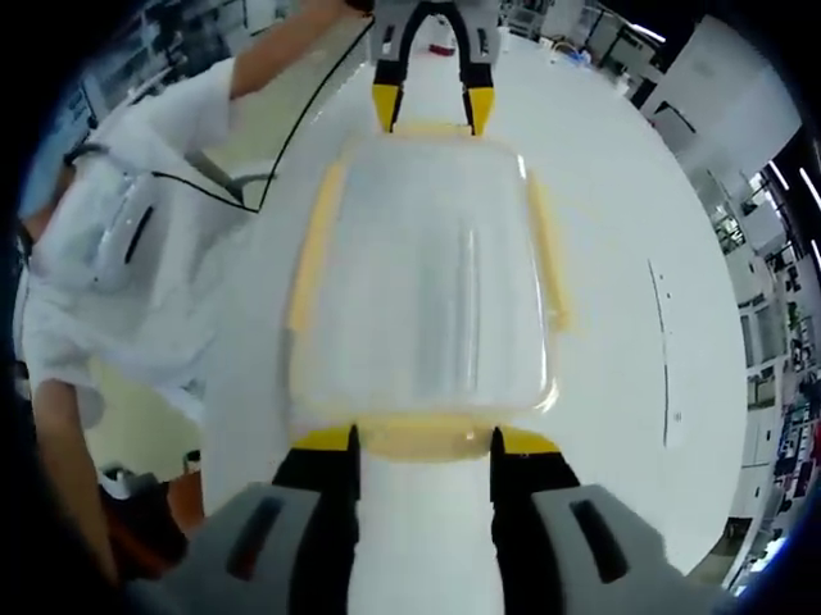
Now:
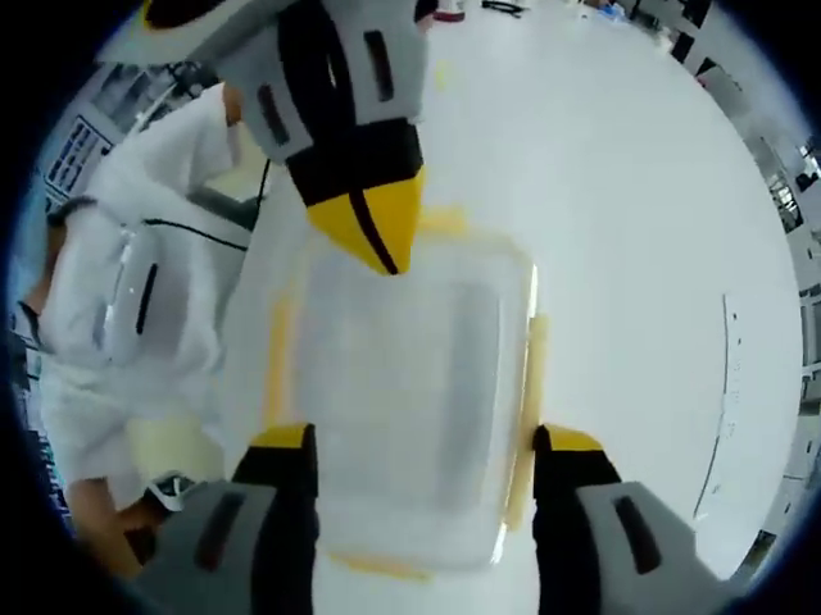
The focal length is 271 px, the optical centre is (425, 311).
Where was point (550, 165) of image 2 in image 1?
[506, 153]
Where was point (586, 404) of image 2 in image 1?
[542, 289]
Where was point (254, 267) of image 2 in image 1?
[282, 185]
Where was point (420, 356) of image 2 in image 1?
[418, 243]
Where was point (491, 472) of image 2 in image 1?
[478, 333]
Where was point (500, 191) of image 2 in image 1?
[472, 161]
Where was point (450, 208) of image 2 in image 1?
[439, 165]
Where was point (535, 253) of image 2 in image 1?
[495, 195]
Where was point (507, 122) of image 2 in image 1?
hidden
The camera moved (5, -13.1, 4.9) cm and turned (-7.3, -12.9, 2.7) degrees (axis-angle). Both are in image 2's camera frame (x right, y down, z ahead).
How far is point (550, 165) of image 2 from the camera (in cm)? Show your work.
Same point in image 1: (506, 153)
Lens distortion: too large to triangulate
Depth ≈ 21.2 cm
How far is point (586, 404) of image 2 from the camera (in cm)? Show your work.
Same point in image 1: (542, 289)
Lens distortion: too large to triangulate
Depth ≈ 17.0 cm
